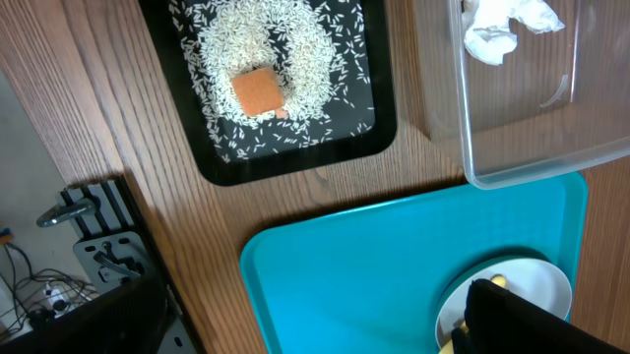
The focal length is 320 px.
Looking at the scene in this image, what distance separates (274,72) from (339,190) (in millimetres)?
141

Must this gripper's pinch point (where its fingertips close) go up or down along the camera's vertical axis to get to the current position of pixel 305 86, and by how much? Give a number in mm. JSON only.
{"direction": "up", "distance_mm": 122}

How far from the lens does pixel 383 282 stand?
40.4 cm

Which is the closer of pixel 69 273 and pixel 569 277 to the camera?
pixel 569 277

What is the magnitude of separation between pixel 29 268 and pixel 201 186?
138.2 cm

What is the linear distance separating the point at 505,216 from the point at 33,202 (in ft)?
4.803

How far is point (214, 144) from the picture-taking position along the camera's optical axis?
1.048 ft

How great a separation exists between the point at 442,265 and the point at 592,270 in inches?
8.79

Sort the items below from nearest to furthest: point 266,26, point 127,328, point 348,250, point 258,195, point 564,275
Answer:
point 127,328 < point 266,26 < point 258,195 < point 348,250 < point 564,275

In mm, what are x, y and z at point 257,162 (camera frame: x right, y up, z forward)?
(-60, 16, 328)

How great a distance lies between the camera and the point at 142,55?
0.943 feet

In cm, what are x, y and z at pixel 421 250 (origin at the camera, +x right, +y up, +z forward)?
(13.0, -8.9, 39.3)

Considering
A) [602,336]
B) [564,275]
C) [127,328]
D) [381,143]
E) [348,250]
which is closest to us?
[127,328]

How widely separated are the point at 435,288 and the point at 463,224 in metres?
0.096

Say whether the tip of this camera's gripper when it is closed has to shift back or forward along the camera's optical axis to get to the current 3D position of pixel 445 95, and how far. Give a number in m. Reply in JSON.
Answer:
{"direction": "forward", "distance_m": 0.182}

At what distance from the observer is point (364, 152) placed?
1.065 ft

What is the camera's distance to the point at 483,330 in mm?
87

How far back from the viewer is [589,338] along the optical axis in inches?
2.40

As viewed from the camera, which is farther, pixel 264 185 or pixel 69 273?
pixel 69 273

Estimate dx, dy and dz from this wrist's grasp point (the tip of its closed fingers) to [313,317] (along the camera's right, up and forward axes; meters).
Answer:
(-0.003, -0.147, 0.318)

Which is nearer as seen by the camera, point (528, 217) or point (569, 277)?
point (528, 217)

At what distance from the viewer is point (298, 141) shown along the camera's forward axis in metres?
0.327

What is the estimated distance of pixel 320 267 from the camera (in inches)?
15.23

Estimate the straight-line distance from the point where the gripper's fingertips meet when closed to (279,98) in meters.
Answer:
0.219

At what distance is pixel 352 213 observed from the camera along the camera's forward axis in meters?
0.363

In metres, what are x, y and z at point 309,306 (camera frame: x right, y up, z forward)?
(-0.009, -0.163, 0.406)

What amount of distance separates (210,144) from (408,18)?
0.737 ft
